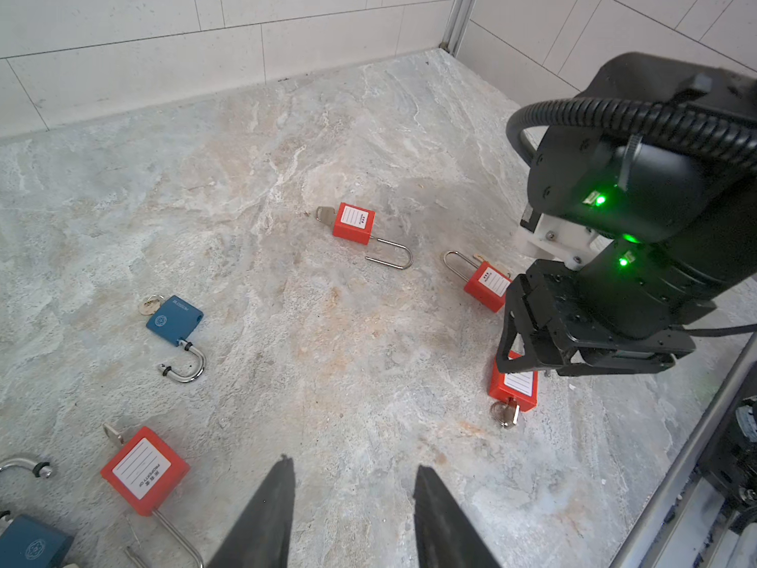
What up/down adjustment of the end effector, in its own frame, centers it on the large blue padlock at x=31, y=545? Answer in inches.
down: 6.3 inches
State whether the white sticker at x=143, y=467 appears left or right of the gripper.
left
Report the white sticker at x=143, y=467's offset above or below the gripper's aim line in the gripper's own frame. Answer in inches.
down: 5.5 inches
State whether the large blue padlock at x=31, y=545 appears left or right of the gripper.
left
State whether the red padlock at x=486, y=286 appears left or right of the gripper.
right
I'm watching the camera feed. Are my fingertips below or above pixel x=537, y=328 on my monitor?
below
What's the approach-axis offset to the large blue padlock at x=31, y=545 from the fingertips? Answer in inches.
~2.7 inches
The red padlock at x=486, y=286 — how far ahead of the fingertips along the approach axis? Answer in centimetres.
~28.5 centimetres
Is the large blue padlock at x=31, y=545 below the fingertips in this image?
yes
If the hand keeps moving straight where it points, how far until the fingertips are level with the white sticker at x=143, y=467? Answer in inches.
~4.3 inches
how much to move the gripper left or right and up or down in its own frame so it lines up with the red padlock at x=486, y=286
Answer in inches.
right: 6.3 inches / down: 3.7 inches
